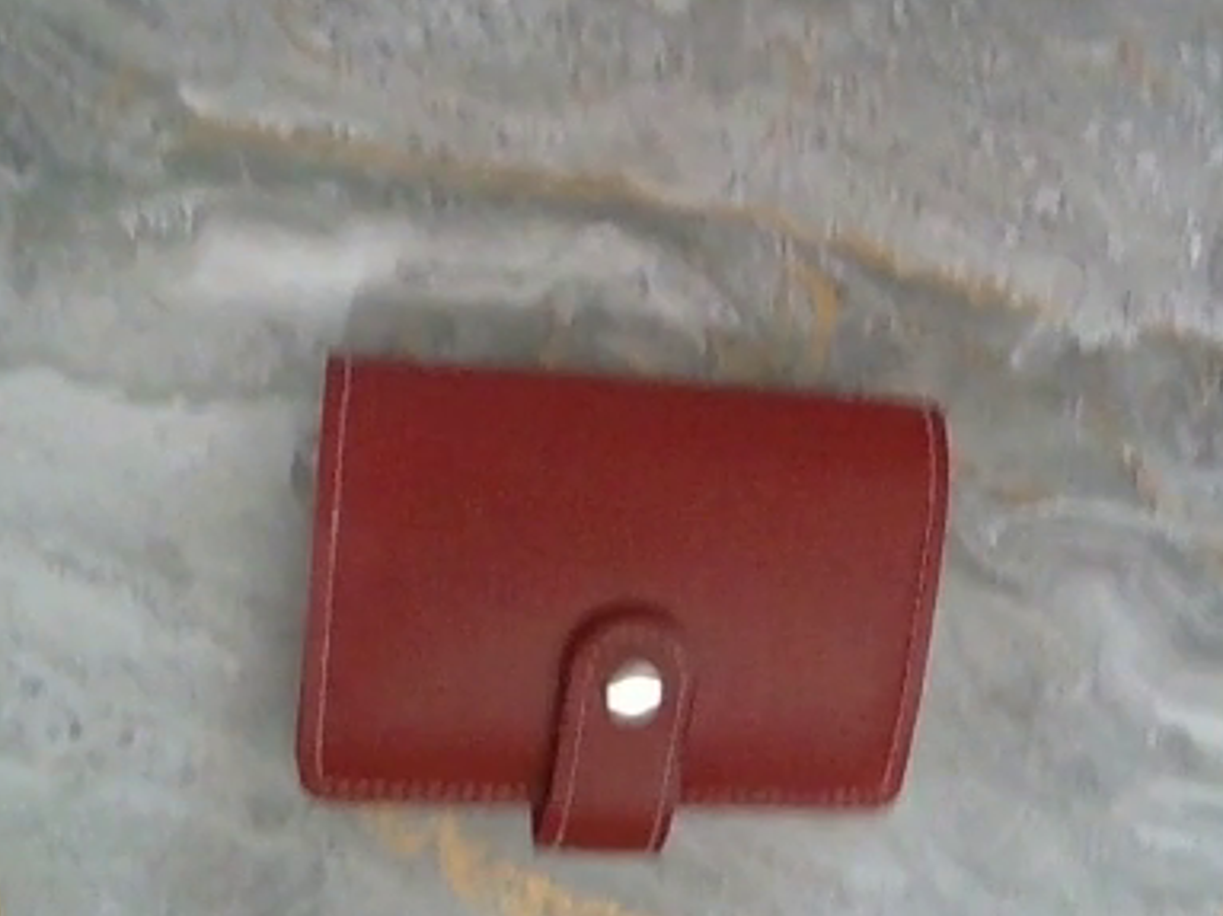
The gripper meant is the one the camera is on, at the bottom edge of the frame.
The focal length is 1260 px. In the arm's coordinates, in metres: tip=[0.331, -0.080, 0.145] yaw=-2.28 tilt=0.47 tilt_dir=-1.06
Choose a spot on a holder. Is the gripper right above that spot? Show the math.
Holder: at (624, 614)
Spot straight below the gripper: (487, 634)
Offset right in the image ≈ 0.022 m
Offset up in the image ≈ 0.003 m
Image right, in the arm's axes = (cos(yaw), sin(yaw)) = (cos(-2.28), sin(-2.28)) = (-0.651, -0.759)
Image up, in the arm's axes = (-sin(yaw), cos(yaw)) = (0.759, -0.651)
Move = offset right * image right + offset up * image up = 0.022 * (-0.651, -0.759) + 0.003 * (0.759, -0.651) = (-0.012, -0.019) m
New position = tip + move = (0.331, -0.080) + (-0.012, -0.019) = (0.319, -0.099) m
Length of the move = sqrt((-0.012)^2 + (-0.019)^2) = 0.022 m
Lined up (within 0.02 m)? 0.022 >= 0.02, so no
